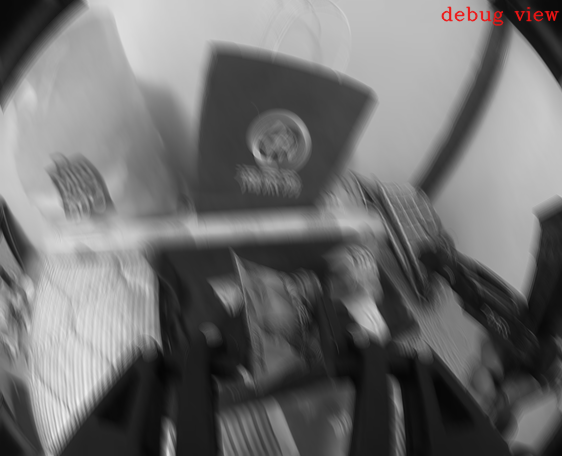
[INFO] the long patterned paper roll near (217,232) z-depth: 28 cm
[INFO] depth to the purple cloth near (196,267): 27 cm
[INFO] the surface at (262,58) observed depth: 18 cm
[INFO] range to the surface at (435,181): 58 cm
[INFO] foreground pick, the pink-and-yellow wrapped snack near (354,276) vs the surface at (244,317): the surface at (244,317)
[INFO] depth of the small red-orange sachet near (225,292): 25 cm
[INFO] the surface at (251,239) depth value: 30 cm
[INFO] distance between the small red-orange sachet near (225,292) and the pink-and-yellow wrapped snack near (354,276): 17 cm
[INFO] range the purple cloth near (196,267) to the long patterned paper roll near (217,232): 6 cm
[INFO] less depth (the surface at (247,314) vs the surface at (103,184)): the surface at (247,314)
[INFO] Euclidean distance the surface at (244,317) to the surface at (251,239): 22 cm
